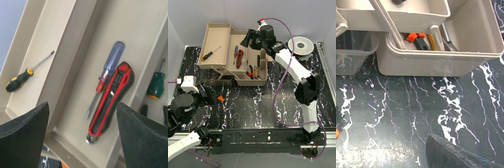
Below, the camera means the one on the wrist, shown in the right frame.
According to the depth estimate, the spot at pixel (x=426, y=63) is 471 mm from the camera.
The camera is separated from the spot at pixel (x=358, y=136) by 433 mm.
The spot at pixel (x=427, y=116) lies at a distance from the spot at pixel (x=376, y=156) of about 132 mm.
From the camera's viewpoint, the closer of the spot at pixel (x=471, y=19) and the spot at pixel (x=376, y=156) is the spot at pixel (x=376, y=156).
